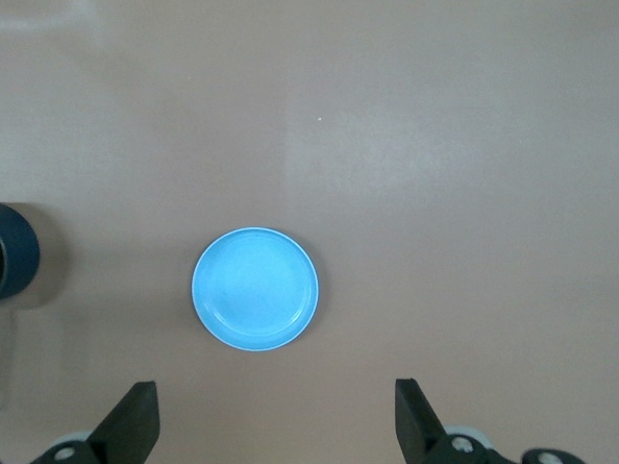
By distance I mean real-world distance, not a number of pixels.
1. Find the distance between the spot at (x=21, y=362) and the spot at (x=446, y=173). Roughly is fine.
78 cm
2. Range to the spot at (x=446, y=173)? Roughly is fine.
64 cm
3. camera distance: the spot at (x=434, y=442) less than the spot at (x=21, y=362)? Answer yes or no.
yes
4. For this image, determine the depth of the spot at (x=311, y=246). Roughly is fine.
65 cm
5. What's the distance from my viewpoint to the spot at (x=441, y=275)? Roughly is fine.
66 cm
6. Estimate the camera's range to the spot at (x=501, y=194). Roughly is fine.
64 cm
7. The spot at (x=215, y=431) is how far from the camera? Roughly is fine.
68 cm
